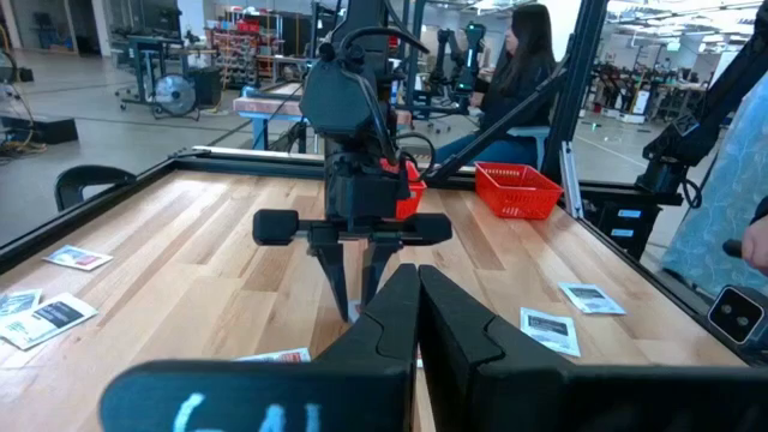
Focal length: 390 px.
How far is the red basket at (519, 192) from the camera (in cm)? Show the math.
Actual size ~ 14.7 cm
Opposite edges: (475, 188), (560, 194)
Size in the image = sqrt((560 - 475)**2 + (194 - 188)**2) = 85 px
Depth = focal length * actual size / size in the image = 390 * 14.7 / 85 = 67.4 cm
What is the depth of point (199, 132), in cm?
380.6
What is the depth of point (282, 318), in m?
0.372
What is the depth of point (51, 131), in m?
3.251
